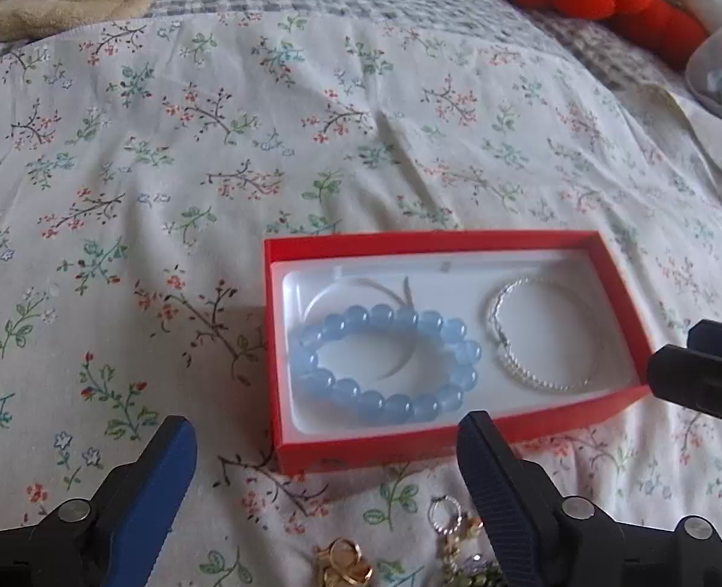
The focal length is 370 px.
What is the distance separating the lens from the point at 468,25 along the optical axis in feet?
1.45

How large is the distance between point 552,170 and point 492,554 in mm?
314

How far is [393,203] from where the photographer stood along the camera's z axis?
11.15 inches

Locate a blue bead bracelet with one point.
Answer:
[306, 368]

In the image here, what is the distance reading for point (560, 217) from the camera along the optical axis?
308mm

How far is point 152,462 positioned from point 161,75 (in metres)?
0.35

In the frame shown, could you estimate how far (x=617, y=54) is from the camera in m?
0.54

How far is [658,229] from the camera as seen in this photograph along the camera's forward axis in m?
0.33

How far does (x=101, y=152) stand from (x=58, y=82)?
0.347 feet

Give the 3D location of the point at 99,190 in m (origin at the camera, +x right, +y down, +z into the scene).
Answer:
(-0.178, -0.072, 0.259)

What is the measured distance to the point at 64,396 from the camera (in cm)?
17.8

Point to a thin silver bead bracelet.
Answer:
[537, 383]

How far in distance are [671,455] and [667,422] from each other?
0.072ft

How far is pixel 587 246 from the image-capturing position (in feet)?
0.74

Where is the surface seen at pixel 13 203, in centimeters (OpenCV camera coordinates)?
(-24.6, -6.5, 23.9)

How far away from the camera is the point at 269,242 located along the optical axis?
188 mm

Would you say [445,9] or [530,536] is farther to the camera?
[445,9]

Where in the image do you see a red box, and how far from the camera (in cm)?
(426,244), 20.8 cm

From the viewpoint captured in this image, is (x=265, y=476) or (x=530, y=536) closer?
(x=530, y=536)

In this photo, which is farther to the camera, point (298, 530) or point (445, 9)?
point (445, 9)
